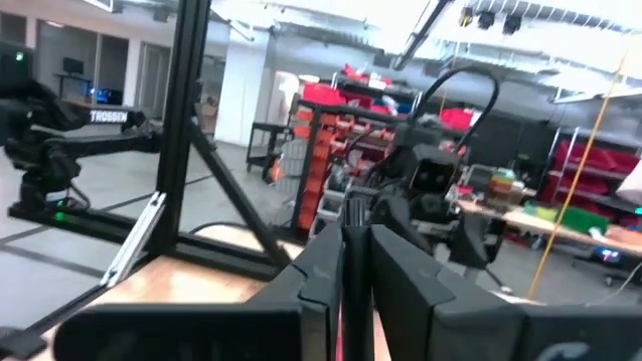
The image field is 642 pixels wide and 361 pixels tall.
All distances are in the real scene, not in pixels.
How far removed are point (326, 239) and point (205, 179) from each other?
162.94 inches

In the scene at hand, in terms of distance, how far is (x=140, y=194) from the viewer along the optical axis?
9.695 ft

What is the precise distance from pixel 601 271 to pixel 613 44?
2528 millimetres

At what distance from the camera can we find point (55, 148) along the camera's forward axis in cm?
54.3

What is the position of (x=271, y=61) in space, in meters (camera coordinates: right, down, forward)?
(-0.752, -1.792, 4.889)

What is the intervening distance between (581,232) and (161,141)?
7.944ft

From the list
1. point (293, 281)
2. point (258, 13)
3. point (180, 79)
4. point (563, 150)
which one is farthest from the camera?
point (258, 13)

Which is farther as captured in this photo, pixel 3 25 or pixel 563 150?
pixel 3 25

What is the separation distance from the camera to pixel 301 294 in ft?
0.20

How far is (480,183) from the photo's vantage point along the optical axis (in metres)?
2.58

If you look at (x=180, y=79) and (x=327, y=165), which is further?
(x=327, y=165)

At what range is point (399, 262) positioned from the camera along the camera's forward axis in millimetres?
74

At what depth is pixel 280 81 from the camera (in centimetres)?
490.0

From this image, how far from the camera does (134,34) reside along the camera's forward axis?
459.9cm

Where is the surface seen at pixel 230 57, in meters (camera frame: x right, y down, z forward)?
(-1.378, -1.877, 4.949)

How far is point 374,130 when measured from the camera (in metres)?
2.27

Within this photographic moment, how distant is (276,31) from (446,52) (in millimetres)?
2493

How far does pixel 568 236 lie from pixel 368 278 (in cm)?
231.8

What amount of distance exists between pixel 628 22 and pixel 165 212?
176.95 inches

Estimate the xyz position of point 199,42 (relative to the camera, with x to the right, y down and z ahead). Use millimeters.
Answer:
(-180, -205, 480)

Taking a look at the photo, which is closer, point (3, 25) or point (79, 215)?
point (79, 215)

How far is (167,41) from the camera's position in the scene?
4.64 m

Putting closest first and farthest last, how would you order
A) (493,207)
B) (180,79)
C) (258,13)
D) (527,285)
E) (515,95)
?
(180,79) → (493,207) → (527,285) → (515,95) → (258,13)
